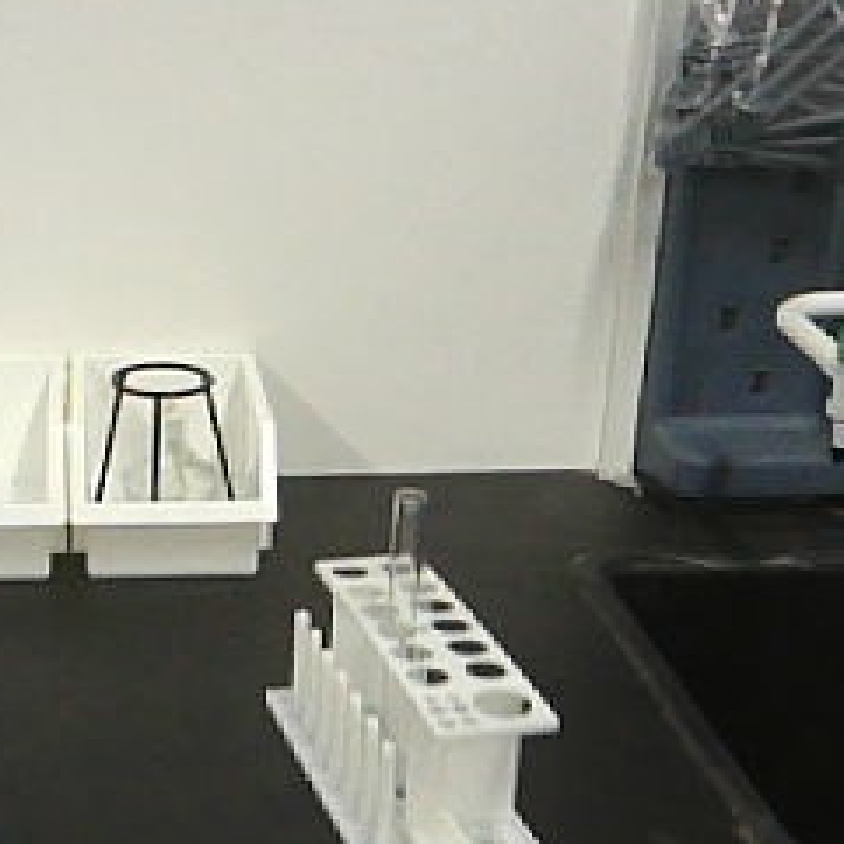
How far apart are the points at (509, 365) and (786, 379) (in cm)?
23.2
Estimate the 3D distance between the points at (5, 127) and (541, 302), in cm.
46.5
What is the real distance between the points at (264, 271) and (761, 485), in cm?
44.2
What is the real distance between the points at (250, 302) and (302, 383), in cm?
8.2
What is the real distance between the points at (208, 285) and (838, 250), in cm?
52.0
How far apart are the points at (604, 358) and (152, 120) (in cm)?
42.7
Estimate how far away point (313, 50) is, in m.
1.380
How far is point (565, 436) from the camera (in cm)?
150.9
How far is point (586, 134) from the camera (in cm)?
141.2
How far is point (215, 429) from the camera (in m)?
1.467
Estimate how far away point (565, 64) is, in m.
1.389
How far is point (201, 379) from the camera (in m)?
1.454
